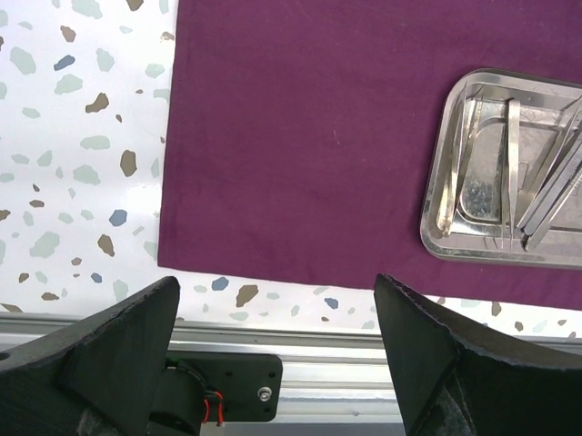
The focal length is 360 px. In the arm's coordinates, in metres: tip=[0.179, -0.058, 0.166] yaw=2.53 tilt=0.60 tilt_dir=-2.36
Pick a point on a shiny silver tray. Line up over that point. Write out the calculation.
Shiny silver tray: at (477, 232)
Going straight down, the gripper lands at: (262, 203)
Error right in the picture ≈ 0.199 m
Error up in the picture ≈ -0.030 m
Picture right, in the arm's axes = (cos(yaw), sin(yaw)) = (cos(2.53), sin(2.53)) = (-0.819, 0.574)
Picture up, in the arm's axes = (-sin(yaw), cos(yaw)) = (-0.574, -0.819)
Move = error right × picture right + error up × picture up = 0.199 × (-0.819, 0.574) + (-0.030) × (-0.574, -0.819) = (-0.146, 0.139) m
Target = tip + move = (0.179, -0.058) + (-0.146, 0.139) = (0.033, 0.081) m
Distance to move = √((-0.146)² + 0.139²) = 0.202 m
Lined up before the move (within 0.02 m)? 0.202 ≥ 0.02, so no
